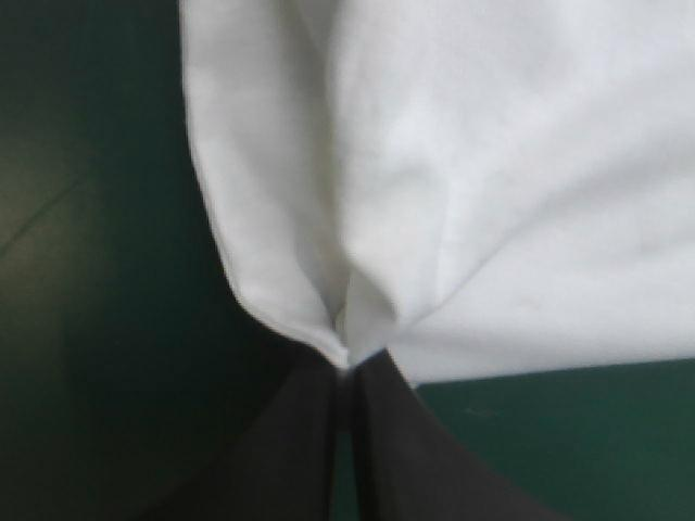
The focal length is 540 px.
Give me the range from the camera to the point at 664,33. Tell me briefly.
12.2 cm from the camera.
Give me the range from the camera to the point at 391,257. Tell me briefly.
11.4 cm from the camera.
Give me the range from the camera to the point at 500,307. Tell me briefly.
12.2 cm from the camera.
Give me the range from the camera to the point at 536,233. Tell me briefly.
12.3 cm from the camera.
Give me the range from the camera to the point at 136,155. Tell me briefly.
11.3 cm from the camera.
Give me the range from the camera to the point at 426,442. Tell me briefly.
7.6 cm from the camera.
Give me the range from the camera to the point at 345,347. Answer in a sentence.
I'd say 10.7 cm.
